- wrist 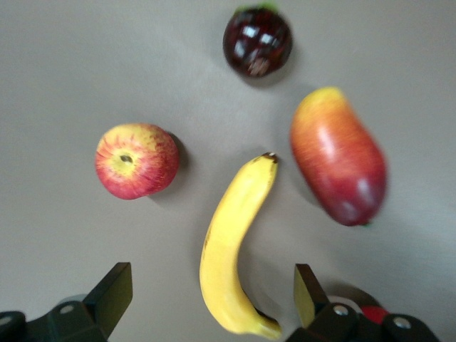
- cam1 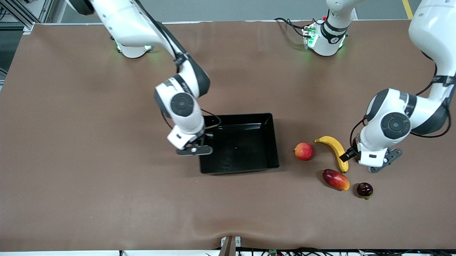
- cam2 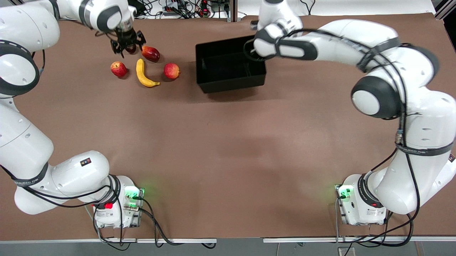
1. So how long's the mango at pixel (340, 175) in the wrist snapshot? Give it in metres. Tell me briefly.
Looks like 0.111 m.
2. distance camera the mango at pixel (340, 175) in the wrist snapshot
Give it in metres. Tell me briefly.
About 0.216 m.
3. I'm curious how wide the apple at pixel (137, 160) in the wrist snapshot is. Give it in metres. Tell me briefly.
Around 0.075 m, I'd say.
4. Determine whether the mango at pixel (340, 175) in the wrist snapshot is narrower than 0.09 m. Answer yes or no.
Yes.
